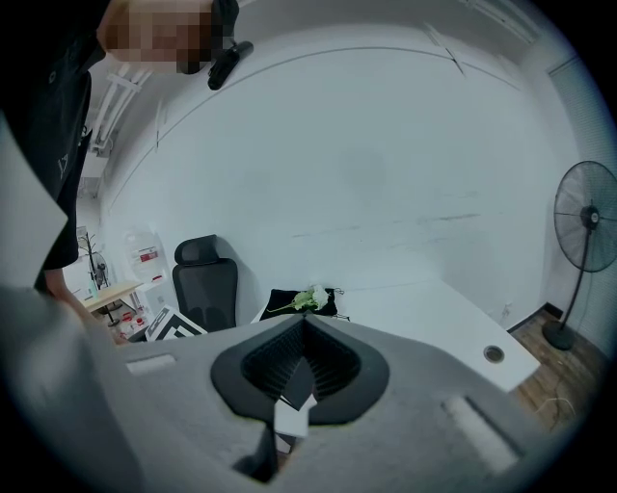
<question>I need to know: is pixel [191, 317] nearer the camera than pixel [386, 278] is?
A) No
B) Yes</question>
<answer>A</answer>
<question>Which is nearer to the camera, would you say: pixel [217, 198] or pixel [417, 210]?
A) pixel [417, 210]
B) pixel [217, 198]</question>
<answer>A</answer>
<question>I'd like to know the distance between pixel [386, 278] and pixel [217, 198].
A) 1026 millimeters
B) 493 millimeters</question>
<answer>A</answer>
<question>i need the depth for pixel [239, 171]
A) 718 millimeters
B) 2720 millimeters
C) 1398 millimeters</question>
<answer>A</answer>
